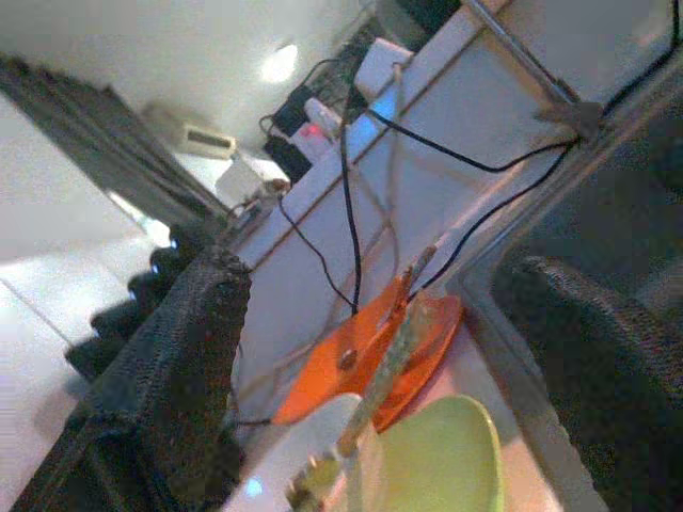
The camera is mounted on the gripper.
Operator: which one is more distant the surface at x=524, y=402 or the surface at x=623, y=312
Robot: The surface at x=524, y=402.
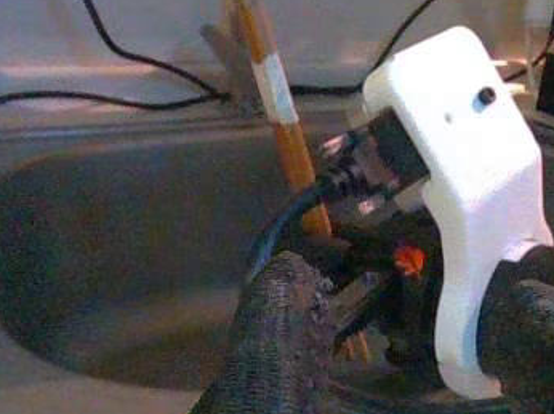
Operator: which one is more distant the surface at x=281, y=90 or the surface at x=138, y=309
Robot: The surface at x=138, y=309.
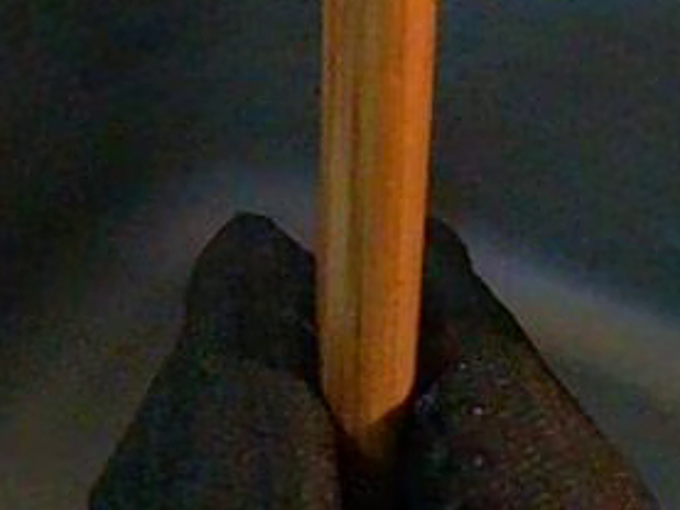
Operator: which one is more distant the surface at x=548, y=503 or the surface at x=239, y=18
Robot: The surface at x=239, y=18.
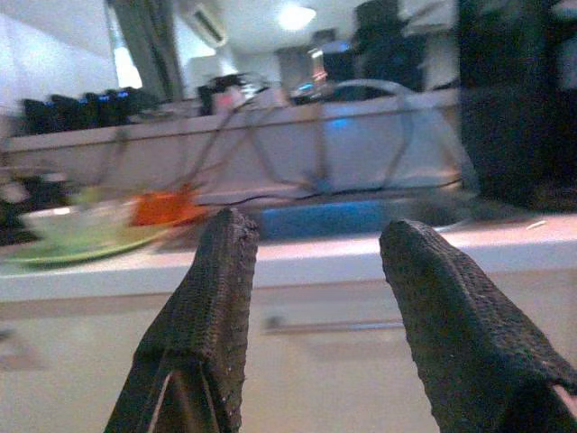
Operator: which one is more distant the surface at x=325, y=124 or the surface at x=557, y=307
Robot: The surface at x=325, y=124.
